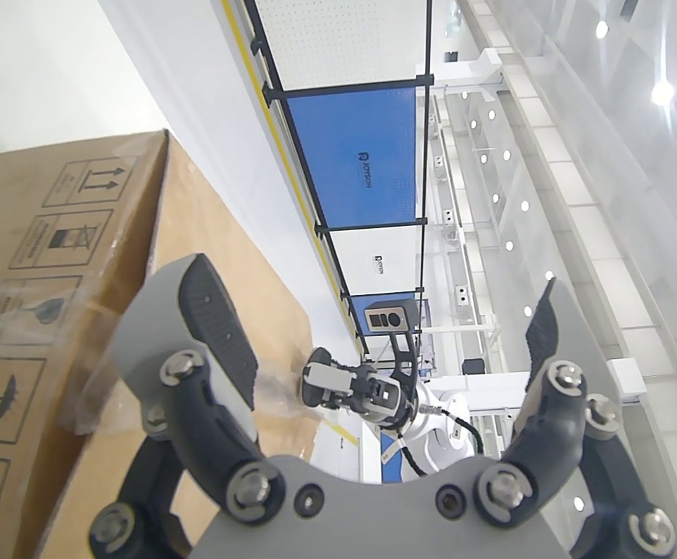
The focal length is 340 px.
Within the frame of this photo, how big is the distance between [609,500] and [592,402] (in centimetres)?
2.1

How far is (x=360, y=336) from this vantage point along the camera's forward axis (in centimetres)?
538.4

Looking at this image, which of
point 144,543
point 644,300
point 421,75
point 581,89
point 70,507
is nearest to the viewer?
point 144,543

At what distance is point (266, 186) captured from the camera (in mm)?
2298

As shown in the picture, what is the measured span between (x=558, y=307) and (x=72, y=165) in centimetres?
25.7

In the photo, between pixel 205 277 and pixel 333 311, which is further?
pixel 333 311

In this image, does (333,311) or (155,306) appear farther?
(333,311)

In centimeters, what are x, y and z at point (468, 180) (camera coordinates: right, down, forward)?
(260.4, -199.1, 644.7)

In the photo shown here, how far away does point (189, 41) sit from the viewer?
1.488 m

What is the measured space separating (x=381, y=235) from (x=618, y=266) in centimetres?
325.9

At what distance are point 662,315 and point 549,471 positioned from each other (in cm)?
511.8

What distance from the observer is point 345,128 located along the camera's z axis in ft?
8.240

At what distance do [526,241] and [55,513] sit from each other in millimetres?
6488

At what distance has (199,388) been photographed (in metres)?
0.079

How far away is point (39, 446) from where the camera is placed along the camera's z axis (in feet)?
0.420

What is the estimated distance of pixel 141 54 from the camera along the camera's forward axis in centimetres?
121.6

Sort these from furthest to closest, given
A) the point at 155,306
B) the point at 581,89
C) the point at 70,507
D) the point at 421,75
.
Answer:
the point at 581,89 > the point at 421,75 > the point at 70,507 > the point at 155,306

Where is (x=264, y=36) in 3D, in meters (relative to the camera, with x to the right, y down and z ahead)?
(-0.459, -1.490, 2.017)

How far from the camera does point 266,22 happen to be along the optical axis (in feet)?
6.401

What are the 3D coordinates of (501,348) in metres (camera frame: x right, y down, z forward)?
(2.960, 1.274, 5.874)

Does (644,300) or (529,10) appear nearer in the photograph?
(644,300)

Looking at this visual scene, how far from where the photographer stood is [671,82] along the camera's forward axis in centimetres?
307.4

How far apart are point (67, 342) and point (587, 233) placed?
17.790 feet
